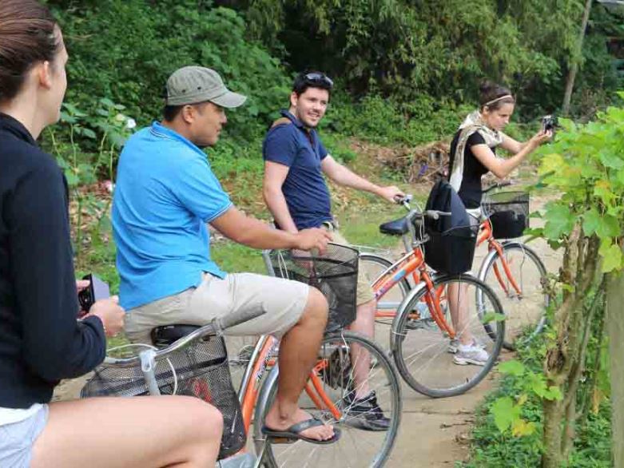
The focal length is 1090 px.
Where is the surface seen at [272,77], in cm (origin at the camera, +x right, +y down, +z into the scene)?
(-57, -233, 1640)

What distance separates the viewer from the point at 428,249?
549 centimetres

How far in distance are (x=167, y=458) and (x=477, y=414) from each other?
3097 millimetres

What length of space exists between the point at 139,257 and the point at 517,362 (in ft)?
4.70

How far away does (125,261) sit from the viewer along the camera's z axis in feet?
12.3

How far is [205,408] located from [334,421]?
177 cm

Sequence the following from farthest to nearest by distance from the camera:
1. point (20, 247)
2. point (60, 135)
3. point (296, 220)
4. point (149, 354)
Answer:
point (60, 135), point (296, 220), point (149, 354), point (20, 247)

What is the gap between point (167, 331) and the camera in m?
3.67

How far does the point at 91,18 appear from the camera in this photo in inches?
578

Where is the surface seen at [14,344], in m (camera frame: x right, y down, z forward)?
(-0.59, 0.22, 2.27)

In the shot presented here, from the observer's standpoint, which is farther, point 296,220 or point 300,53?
point 300,53

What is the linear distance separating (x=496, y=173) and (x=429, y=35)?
42.0ft

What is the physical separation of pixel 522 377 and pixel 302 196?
1.43 metres

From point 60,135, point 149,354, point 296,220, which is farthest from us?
point 60,135

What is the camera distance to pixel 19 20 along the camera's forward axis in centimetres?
231

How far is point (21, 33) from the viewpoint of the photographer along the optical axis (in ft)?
7.57

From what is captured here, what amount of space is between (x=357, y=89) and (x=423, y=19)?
6.30 ft

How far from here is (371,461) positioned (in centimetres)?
462

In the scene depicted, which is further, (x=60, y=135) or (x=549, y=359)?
(x=60, y=135)

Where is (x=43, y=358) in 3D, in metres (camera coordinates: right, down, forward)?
(-0.53, 0.25, 2.26)

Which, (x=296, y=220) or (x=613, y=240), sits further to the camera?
(x=296, y=220)

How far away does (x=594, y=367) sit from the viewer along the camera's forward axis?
4.46 m

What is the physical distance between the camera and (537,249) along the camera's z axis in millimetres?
9242
